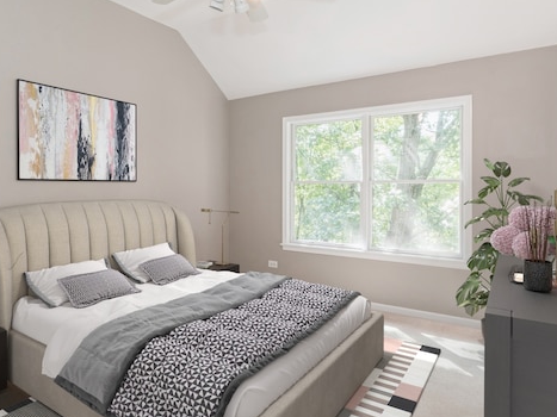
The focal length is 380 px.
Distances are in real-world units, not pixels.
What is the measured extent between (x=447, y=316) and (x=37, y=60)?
460cm

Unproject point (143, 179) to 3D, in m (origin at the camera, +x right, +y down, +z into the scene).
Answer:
(-1.49, -0.32, 4.13)

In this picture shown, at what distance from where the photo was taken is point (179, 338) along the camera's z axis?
2.09m

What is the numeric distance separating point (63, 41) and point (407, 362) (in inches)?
160

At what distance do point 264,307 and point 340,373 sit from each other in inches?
24.6

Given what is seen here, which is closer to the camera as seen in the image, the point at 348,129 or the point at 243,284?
the point at 243,284

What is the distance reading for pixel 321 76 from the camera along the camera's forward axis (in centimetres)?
460

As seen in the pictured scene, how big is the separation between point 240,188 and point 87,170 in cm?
225

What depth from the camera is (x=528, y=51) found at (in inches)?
143

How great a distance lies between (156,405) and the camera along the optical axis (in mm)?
1764

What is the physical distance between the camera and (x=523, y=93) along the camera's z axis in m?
3.69

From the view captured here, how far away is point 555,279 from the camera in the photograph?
1.67 m

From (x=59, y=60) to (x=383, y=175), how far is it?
3538 millimetres

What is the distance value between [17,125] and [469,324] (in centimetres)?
457

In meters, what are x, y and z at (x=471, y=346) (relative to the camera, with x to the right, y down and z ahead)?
(1.69, 1.21, 3.59)

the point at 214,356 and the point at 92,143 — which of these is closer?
the point at 214,356

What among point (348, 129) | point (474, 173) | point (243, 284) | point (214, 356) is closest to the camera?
point (214, 356)

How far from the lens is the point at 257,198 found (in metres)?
5.26

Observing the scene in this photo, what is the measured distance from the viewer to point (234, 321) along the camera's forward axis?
7.87ft

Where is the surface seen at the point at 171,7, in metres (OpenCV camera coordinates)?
(-1.12, -2.10, 3.85)

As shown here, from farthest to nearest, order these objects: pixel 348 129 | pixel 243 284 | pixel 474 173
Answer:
pixel 348 129 → pixel 474 173 → pixel 243 284

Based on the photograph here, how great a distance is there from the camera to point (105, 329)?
221 cm
